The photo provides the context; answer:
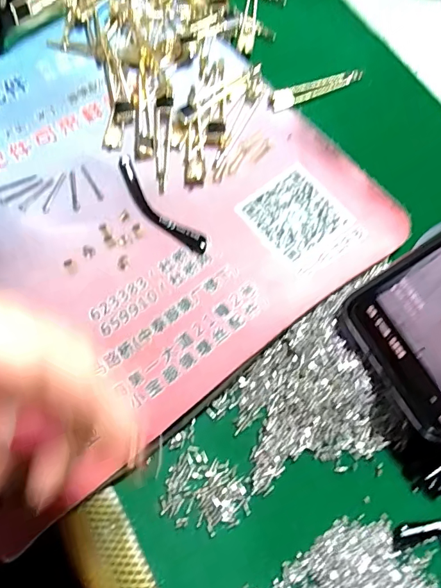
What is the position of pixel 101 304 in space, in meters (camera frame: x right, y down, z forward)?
(-0.063, 0.005, 0.235)

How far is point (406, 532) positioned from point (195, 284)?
0.156 metres

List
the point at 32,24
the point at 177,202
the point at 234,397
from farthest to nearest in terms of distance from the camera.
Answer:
the point at 32,24 → the point at 177,202 → the point at 234,397

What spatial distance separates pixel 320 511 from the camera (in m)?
0.210

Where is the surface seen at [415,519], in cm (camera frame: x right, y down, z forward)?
(9.1, 10.5, 20.8)

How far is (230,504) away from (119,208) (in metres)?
0.167

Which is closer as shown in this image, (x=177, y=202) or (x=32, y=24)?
(x=177, y=202)

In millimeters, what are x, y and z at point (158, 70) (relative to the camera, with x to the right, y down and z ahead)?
(-39, -142, 282)

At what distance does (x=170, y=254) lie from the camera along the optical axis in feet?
0.809

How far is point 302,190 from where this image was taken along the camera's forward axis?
25.9 centimetres

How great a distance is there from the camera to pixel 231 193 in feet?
0.855

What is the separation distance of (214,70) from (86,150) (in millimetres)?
96

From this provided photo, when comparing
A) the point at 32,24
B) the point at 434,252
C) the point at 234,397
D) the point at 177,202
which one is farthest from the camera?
the point at 32,24

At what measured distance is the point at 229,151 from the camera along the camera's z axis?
0.266 m

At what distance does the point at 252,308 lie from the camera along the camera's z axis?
23.1cm

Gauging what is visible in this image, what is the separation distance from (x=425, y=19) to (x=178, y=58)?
17.7cm

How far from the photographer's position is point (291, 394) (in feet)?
0.722

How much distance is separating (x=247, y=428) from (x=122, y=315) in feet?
0.283

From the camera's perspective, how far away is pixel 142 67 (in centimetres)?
28.2

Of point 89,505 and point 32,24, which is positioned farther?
point 32,24

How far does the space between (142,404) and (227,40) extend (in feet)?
0.778

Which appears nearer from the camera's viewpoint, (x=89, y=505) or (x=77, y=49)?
(x=89, y=505)

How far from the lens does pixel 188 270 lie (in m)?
0.244
